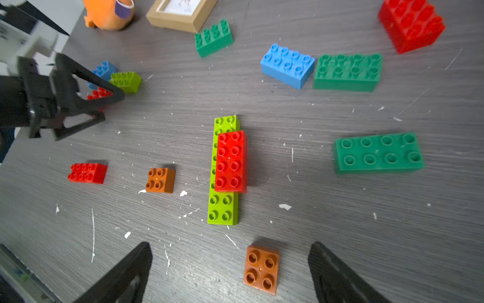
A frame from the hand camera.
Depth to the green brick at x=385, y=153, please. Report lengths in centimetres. 15.5 centimetres
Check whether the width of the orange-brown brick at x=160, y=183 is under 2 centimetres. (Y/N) N
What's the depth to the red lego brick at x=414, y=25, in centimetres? 17.5 centimetres
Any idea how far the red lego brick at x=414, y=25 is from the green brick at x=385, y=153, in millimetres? 133 millimetres
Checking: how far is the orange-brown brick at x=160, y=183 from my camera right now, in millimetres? 237 millimetres
